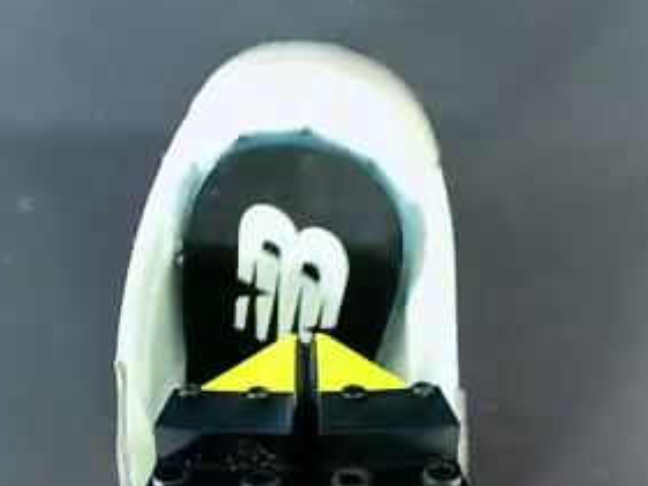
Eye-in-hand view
[request] Camera-wise, point (369, 484) or point (251, 42), which is closer?
[reply] point (369, 484)
[request] Taking 0.5 metres as the threshold, is point (558, 174) beyond it from the camera? (yes/no)
[reply] no
[request] Find the distance between point (570, 359) and the camera.
[reply] 0.215 metres
[request] Please report the distance between the lens and point (431, 84).
[reply] 0.210 metres
[request] depth of point (646, 443)
[reply] 0.220 metres
[request] Work out how far point (570, 359) is from point (369, 484).
[reply] 0.183 metres
[request] Estimate how far point (251, 42) lies from point (431, 84) in the physical scene.
[reply] 0.084 metres
[request] Estimate depth: point (151, 96).
[reply] 0.202 metres
